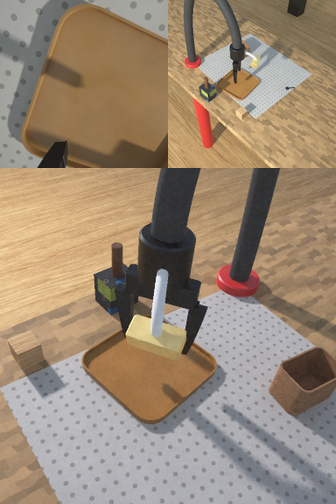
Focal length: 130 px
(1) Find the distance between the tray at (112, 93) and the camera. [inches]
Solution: 5.7
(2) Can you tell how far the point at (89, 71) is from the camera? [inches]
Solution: 5.4
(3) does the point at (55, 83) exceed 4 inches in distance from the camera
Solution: yes
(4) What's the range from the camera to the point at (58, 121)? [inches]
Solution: 6.1
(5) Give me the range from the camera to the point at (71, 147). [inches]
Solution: 6.5
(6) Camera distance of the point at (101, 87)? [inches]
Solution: 5.6
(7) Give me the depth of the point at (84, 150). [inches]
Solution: 6.5
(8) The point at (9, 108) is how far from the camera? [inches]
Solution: 6.1
